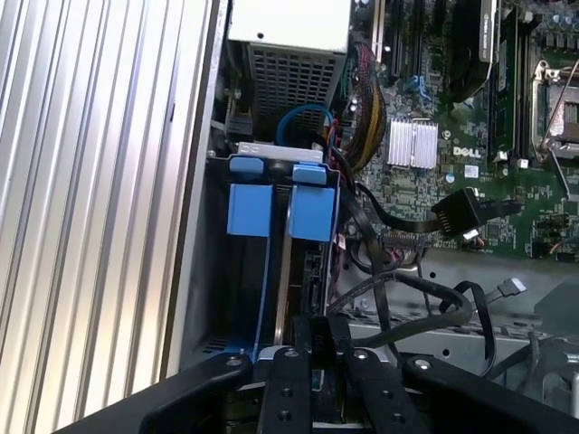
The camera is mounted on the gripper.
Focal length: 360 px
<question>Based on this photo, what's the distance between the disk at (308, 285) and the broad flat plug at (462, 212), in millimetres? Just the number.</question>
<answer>86</answer>
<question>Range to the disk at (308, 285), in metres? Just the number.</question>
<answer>0.183</answer>
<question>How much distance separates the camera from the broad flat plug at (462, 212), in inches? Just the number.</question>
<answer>4.8</answer>
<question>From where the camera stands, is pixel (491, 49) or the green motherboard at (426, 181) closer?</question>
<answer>pixel (491, 49)</answer>
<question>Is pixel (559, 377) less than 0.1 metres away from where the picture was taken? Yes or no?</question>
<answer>No.</answer>
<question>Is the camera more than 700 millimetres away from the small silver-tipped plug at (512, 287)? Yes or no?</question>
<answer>No.</answer>
